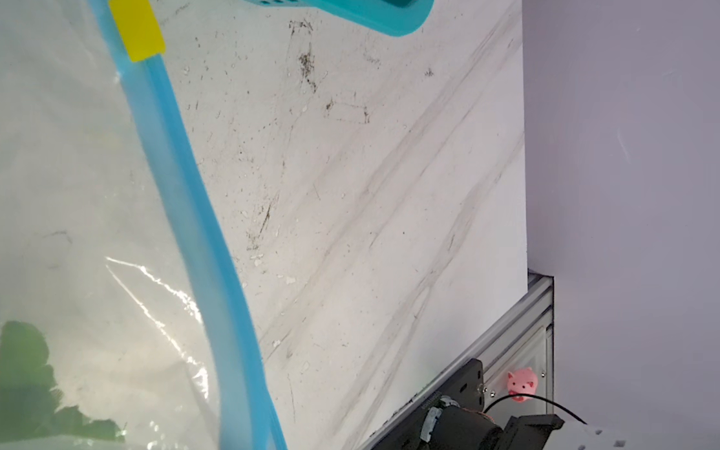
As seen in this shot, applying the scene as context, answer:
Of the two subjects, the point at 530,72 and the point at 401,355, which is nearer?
the point at 401,355

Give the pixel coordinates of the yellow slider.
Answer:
(137,22)

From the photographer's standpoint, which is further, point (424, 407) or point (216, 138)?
point (424, 407)

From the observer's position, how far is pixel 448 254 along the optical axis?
0.51 m

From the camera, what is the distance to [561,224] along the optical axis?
69.9cm

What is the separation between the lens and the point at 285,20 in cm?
30.7

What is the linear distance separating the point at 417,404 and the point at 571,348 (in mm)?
362

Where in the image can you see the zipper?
[185, 203]

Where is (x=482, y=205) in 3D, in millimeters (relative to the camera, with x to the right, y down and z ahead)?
(131, -20, 548)

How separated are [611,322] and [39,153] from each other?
73.9cm

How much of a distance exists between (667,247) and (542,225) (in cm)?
13.6

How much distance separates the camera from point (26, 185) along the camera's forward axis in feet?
0.62

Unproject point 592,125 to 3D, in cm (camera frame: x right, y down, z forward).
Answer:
(27.8, -11.5, 63.3)

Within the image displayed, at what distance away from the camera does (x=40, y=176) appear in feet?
0.64

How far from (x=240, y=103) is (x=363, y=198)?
0.473 feet

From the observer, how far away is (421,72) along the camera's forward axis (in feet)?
1.42

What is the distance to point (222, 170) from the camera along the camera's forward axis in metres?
0.28

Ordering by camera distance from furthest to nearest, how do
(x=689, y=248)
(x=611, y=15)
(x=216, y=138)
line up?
(x=689, y=248) → (x=611, y=15) → (x=216, y=138)

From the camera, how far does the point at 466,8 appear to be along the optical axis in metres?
0.48
